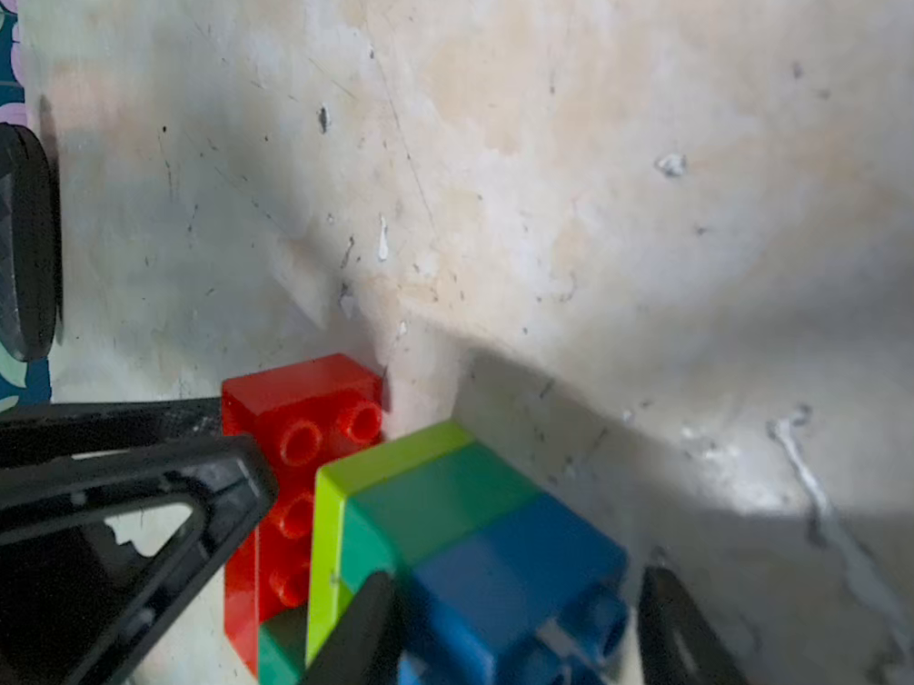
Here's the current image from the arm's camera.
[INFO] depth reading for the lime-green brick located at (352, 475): 11.0 centimeters
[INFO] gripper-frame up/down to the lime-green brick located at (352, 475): up by 0.6 centimeters
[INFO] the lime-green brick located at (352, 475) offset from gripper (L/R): left by 2.8 centimeters
